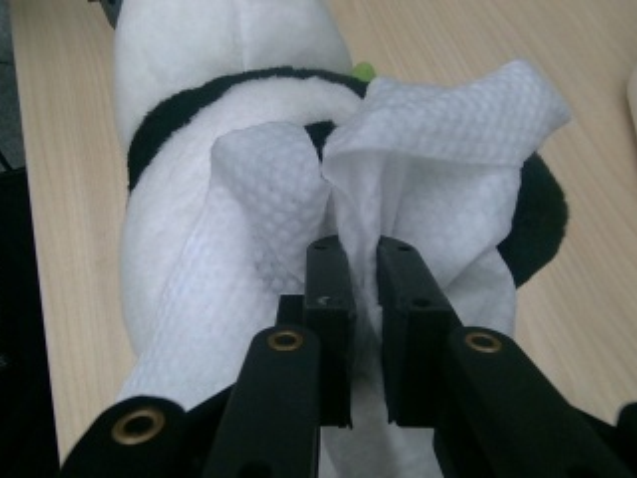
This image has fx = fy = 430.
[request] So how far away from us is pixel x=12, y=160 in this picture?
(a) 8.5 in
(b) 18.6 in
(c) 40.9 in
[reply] (c)
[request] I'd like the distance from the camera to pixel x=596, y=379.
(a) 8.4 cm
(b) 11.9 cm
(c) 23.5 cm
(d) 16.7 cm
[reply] (c)
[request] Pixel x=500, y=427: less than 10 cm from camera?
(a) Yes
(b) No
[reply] (a)
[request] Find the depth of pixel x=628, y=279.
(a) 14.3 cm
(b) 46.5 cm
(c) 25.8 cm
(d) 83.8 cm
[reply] (c)
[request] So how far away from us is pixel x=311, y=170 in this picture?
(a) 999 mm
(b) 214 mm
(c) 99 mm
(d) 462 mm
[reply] (c)
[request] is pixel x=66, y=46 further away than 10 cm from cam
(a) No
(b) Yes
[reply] (b)
